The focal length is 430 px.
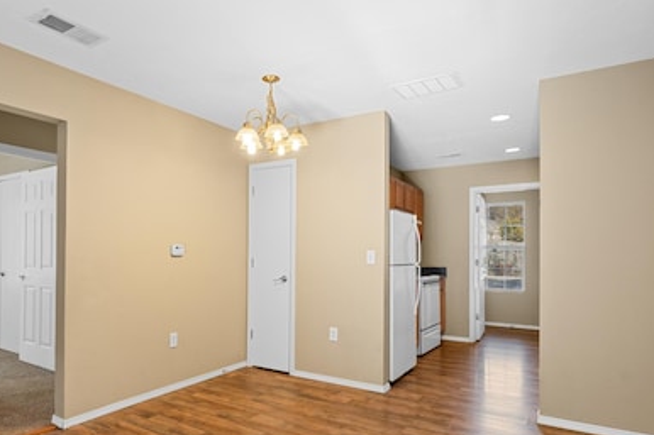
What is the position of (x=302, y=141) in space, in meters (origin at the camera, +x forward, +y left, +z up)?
(3.23, 0.20, 0.55)

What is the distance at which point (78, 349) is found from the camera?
2.99 meters

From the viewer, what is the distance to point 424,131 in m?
4.88

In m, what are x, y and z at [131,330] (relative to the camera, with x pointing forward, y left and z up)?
(3.42, 1.65, -0.96)

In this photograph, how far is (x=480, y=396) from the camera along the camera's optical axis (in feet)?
12.8

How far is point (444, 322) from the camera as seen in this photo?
6613 millimetres

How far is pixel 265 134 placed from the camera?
3.08 metres

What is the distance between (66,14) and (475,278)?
5.93 metres

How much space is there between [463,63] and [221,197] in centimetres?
259

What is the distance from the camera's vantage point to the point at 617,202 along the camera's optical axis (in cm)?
322

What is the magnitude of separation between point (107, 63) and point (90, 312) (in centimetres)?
184

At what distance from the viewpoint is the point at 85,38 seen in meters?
2.69

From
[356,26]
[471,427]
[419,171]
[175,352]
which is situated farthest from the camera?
[419,171]

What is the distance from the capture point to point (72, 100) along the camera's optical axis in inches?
122

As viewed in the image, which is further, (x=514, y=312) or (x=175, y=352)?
(x=514, y=312)

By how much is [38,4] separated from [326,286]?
3167mm

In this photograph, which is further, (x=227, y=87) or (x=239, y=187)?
(x=239, y=187)

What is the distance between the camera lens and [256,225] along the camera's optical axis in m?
4.78

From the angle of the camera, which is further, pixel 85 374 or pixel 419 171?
pixel 419 171

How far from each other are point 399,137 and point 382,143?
1.07m

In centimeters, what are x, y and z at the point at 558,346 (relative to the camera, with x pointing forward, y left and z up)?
(331, -169, -97)

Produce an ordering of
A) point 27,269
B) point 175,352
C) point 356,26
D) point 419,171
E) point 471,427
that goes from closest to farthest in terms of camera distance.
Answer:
point 356,26 → point 471,427 → point 175,352 → point 27,269 → point 419,171

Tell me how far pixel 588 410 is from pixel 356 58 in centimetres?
299
